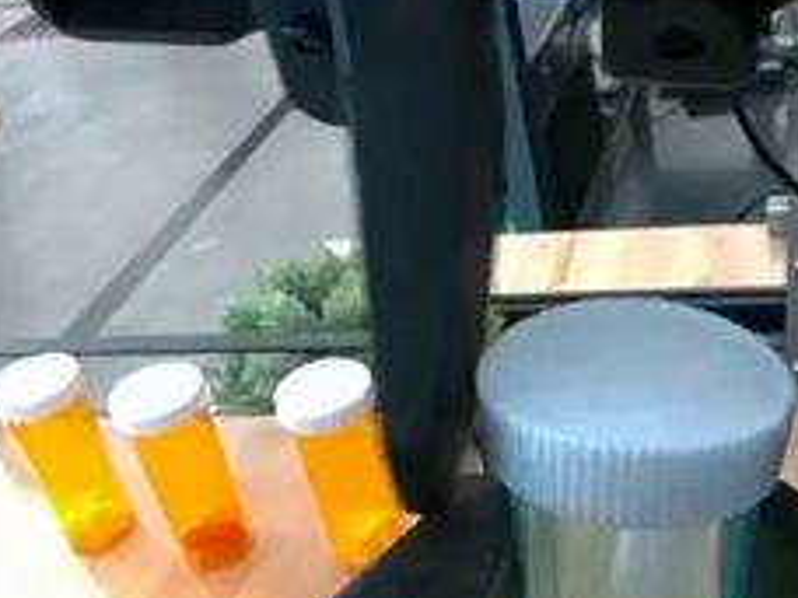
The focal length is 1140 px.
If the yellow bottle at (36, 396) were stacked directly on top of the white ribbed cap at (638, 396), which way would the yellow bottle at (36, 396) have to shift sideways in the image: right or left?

right

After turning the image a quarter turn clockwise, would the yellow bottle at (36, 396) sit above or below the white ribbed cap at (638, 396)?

above

